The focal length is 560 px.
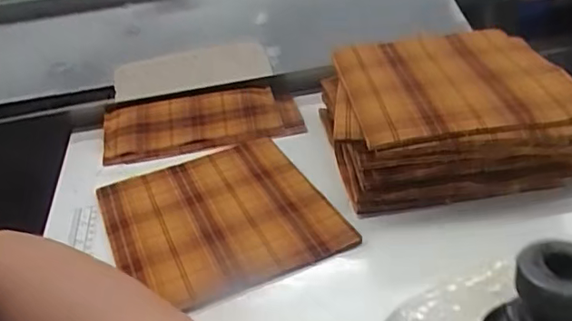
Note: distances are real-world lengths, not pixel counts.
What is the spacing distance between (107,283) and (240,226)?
157 mm

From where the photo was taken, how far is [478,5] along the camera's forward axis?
1.012 meters

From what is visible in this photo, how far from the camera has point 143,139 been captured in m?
0.591

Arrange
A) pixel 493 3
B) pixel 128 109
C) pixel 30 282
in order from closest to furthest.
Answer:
pixel 30 282, pixel 128 109, pixel 493 3

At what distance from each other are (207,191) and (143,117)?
161 mm

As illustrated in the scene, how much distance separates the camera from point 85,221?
513 mm

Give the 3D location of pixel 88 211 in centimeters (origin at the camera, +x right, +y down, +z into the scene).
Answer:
(-18.1, 4.7, 51.4)

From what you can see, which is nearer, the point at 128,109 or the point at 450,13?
the point at 128,109

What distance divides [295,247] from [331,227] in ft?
0.117

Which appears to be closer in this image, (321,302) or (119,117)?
(321,302)

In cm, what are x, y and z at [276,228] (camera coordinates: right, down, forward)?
(-0.8, 5.5, 45.3)

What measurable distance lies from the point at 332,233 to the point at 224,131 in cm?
22.0

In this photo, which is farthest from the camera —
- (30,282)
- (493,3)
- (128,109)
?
(493,3)

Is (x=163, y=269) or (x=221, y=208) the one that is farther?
(x=221, y=208)

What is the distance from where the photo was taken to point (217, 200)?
49.3 cm

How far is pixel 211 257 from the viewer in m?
0.428

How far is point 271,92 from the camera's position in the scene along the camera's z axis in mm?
663

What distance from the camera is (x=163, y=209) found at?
19.13 inches

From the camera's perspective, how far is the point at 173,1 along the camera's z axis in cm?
107.6

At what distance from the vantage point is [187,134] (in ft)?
1.999

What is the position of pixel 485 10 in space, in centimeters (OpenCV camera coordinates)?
(36.8, -27.8, 103.3)

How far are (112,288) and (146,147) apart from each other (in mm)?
290

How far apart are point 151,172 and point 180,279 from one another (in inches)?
6.44
